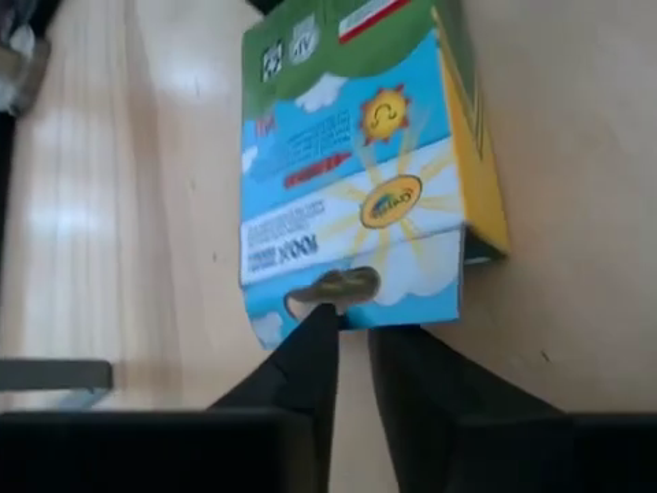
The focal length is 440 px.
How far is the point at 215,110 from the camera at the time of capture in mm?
218

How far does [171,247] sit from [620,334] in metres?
0.186

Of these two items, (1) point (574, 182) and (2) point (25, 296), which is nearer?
(1) point (574, 182)

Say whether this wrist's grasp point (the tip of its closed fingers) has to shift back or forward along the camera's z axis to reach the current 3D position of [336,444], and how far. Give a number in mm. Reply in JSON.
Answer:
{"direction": "forward", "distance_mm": 22}

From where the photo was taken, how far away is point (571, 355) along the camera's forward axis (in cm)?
9.8

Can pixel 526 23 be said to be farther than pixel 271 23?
No

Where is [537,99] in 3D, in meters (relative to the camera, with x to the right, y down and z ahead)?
(0.054, -0.038, 0.115)

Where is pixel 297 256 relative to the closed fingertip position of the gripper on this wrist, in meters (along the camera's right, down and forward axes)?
(-0.015, -0.017, 0.006)

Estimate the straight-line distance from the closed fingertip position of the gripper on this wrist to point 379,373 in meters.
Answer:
0.018

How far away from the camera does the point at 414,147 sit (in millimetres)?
101

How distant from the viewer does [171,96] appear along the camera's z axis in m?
0.252

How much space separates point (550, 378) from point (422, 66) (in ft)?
0.253

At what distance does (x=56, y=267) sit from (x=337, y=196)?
288 mm

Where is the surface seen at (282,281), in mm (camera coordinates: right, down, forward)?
(-12, 9, 117)

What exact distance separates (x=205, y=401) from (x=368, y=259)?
0.111 m

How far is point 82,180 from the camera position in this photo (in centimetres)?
32.0

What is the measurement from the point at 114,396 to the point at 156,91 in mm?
178

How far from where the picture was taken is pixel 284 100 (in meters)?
0.134

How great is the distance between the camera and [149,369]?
206 mm

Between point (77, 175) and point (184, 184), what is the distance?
160mm

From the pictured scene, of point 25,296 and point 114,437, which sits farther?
point 25,296

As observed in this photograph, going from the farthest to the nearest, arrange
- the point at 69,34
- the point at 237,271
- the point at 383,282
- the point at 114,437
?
the point at 69,34 → the point at 237,271 → the point at 383,282 → the point at 114,437

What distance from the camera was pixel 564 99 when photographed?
111 mm

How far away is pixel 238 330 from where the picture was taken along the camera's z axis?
17.1 cm

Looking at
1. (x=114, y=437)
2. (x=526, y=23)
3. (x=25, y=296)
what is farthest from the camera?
(x=25, y=296)

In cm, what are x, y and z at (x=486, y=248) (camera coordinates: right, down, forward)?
(3.6, 0.0, 10.2)

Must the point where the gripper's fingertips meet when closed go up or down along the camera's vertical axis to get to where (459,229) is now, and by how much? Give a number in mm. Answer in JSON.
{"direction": "up", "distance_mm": 24}
